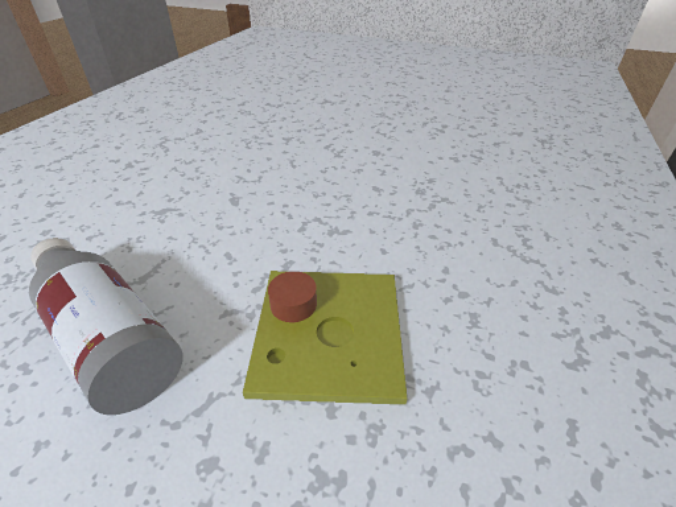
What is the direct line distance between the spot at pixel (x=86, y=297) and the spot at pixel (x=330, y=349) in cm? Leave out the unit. 16
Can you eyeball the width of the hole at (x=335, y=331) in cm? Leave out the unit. 3
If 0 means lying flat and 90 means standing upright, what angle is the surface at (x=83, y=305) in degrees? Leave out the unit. 8
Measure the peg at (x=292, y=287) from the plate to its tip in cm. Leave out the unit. 2
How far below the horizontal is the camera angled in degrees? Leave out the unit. 41
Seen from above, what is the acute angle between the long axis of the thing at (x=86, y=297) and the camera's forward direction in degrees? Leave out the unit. 46
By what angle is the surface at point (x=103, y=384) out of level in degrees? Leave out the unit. 90
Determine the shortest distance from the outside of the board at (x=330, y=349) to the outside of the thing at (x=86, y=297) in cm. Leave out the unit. 4
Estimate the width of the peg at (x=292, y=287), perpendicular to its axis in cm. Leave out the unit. 4
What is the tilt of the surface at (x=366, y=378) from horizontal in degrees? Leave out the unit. 0
